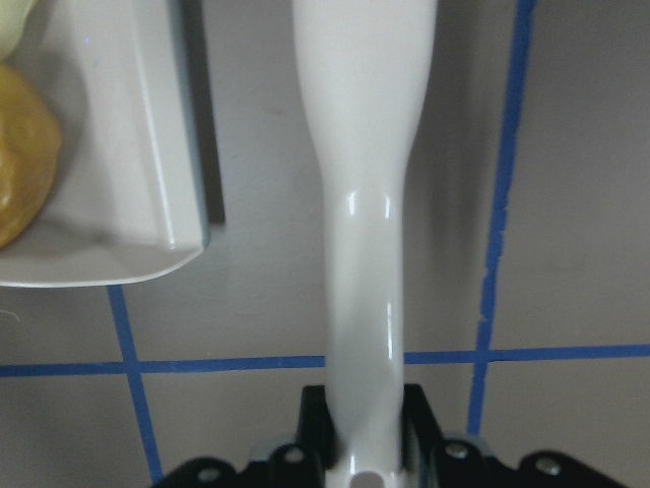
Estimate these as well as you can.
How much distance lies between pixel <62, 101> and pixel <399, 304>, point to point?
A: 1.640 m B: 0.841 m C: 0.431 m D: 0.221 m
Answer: D: 0.221 m
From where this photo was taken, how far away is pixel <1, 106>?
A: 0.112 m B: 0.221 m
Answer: B: 0.221 m
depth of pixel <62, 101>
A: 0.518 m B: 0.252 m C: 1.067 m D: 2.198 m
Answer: B: 0.252 m
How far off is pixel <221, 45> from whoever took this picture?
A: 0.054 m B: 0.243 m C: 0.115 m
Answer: B: 0.243 m
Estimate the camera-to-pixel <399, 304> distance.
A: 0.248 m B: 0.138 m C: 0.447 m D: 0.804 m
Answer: B: 0.138 m
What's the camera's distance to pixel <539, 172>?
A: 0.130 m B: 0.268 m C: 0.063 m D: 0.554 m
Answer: B: 0.268 m
